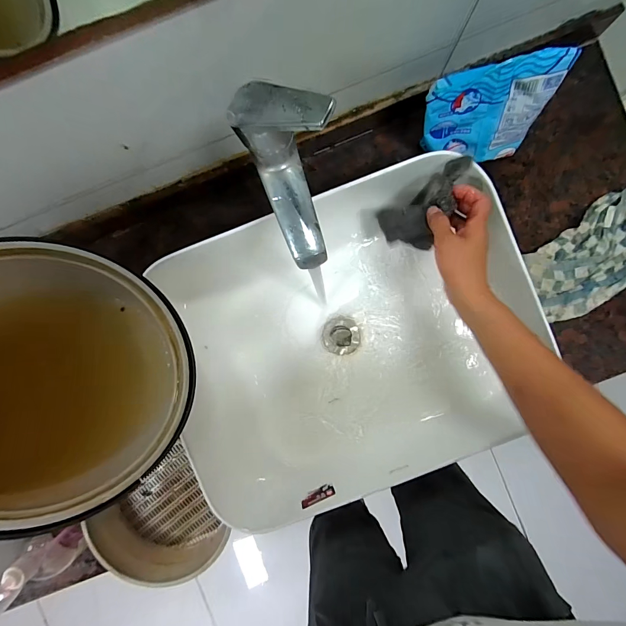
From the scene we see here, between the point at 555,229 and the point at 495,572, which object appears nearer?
the point at 495,572

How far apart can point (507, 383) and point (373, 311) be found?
0.217m

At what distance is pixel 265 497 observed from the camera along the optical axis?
1.536ft

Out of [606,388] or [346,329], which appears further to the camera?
[606,388]

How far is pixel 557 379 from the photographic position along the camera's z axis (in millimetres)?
316

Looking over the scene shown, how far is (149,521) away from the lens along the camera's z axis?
1.870 feet

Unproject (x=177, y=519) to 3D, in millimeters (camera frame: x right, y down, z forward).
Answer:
(-234, 357, 576)

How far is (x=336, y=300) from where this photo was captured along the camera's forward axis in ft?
1.744

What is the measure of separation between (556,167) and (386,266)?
0.332m

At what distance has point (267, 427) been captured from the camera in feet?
1.668

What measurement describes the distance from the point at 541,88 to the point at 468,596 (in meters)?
0.630

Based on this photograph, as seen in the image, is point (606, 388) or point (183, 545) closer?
point (183, 545)

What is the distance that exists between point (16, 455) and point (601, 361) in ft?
2.783

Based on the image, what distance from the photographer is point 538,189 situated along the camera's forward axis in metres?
0.555

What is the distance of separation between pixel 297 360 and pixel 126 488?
0.922 ft

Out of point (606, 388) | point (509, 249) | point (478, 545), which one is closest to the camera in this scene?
point (509, 249)

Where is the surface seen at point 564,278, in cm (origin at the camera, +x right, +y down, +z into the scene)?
(39.7, -5.4, 52.8)

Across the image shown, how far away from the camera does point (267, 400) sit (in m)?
0.518

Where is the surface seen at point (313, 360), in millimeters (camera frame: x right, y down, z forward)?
(1, 75, 536)

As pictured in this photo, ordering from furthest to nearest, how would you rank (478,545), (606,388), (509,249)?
1. (606,388)
2. (478,545)
3. (509,249)

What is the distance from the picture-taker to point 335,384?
1.745 feet

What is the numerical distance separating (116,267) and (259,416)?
28.5cm

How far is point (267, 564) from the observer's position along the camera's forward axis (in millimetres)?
1386
